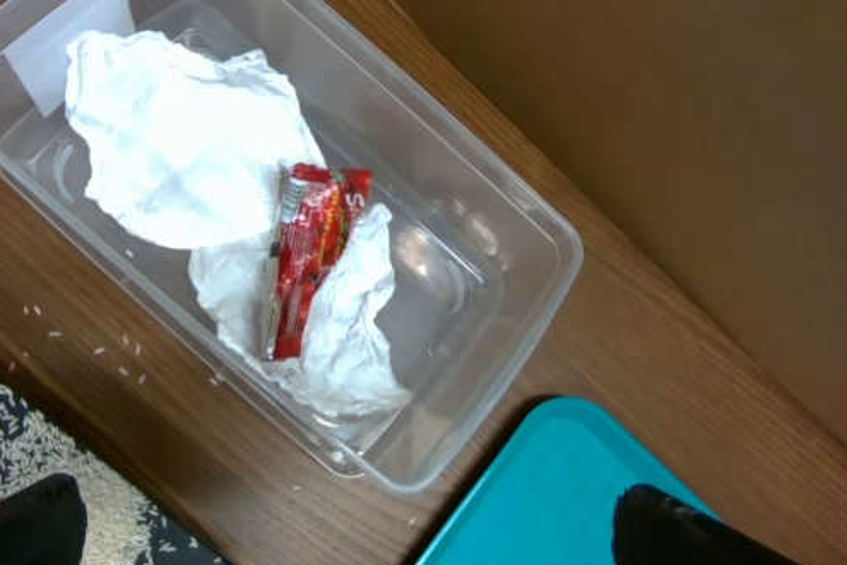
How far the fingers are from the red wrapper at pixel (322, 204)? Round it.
29 cm

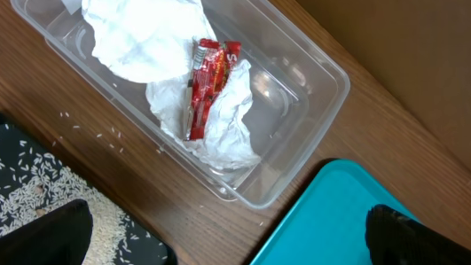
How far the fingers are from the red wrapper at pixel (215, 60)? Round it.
29 cm

